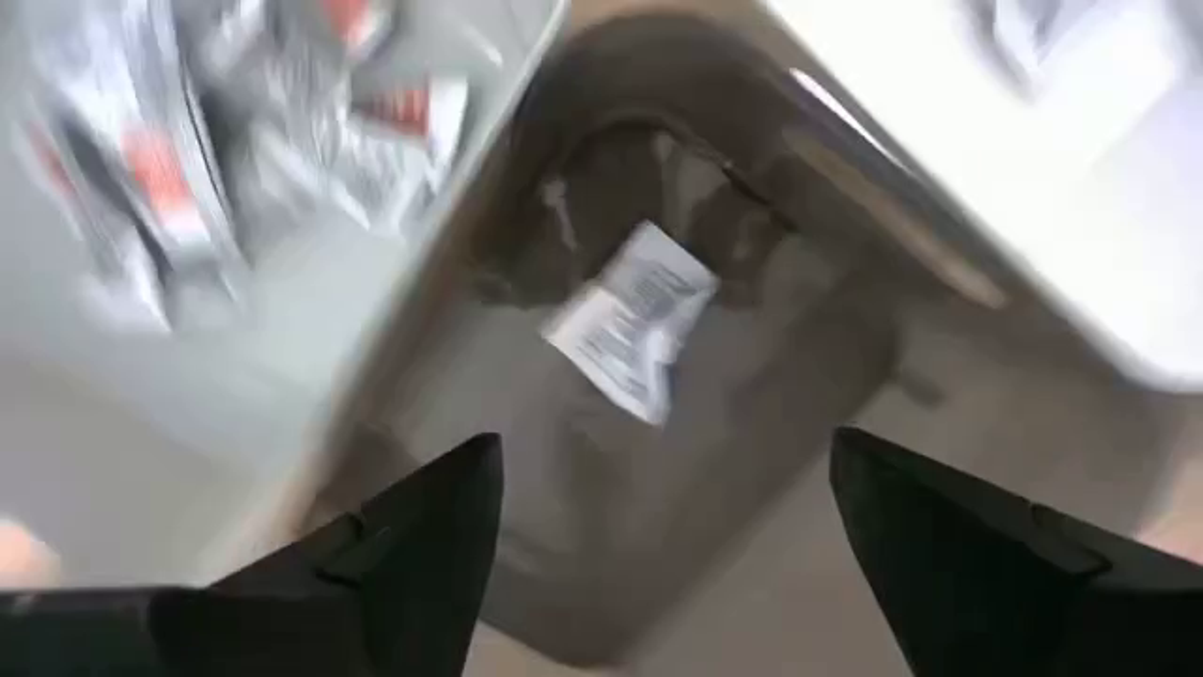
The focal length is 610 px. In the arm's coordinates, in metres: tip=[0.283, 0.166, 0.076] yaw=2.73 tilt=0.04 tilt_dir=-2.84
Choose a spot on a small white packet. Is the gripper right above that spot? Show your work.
Small white packet: at (621, 328)
Spot straight below the gripper: (633, 326)
Gap right in the image ≈ -0.004 m
Gap up in the image ≈ -0.001 m
Image right, in the arm's axes = (cos(yaw), sin(yaw)) = (cos(2.73), sin(2.73)) = (-0.916, 0.400)
Image up, in the arm's axes = (-sin(yaw), cos(yaw)) = (-0.400, -0.916)
Move = gap right × image right + gap up × image up = -0.004 × (-0.916, 0.400) + (-0.001) × (-0.400, -0.916) = (0.004, -0.001) m
Goal = tip + move = (0.283, 0.166) + (0.004, -0.001) = (0.287, 0.165) m
Length of the move = √(0.004² + (-0.001)²) = 0.004 m
Lined up (within 0.02 m)? 0.004 < 0.02, so yes
